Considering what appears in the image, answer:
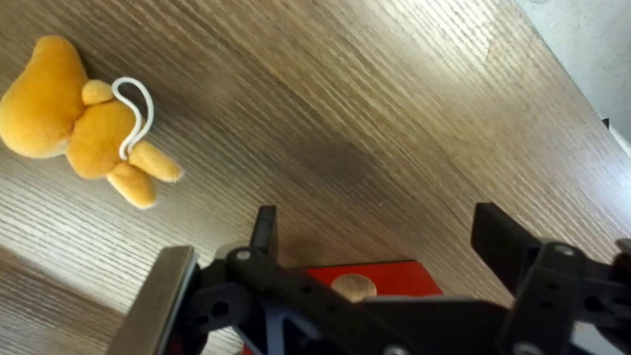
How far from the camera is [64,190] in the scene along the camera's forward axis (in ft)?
0.66

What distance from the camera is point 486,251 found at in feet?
0.49

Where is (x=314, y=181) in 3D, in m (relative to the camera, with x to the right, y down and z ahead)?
(-0.002, 0.001, 0.215)

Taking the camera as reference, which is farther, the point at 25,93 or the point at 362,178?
the point at 362,178

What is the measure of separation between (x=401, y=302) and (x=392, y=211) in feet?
0.45

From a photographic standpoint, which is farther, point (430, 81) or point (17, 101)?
point (430, 81)

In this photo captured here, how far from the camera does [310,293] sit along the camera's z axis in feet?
0.29

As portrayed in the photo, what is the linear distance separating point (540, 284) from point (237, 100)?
156mm

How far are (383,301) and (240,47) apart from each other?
14.2cm

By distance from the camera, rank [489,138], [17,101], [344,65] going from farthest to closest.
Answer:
[489,138] > [344,65] > [17,101]

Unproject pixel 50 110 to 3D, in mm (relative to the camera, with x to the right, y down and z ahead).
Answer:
(-112, -29, 153)

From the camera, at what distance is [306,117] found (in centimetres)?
19.9

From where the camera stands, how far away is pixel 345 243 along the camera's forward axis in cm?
23.6

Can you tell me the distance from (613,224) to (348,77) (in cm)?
21.7

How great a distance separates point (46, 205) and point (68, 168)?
0.094 ft

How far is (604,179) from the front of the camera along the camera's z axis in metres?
0.24

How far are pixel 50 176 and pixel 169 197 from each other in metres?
0.06

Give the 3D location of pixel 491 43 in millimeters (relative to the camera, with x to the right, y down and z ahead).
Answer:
(93, -73, 194)

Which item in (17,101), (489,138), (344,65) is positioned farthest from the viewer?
(489,138)

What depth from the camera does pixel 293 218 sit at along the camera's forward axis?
22.4 cm

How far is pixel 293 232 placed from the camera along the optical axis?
0.23 meters

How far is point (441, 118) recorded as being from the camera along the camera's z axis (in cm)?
20.8

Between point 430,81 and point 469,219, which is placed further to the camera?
point 469,219
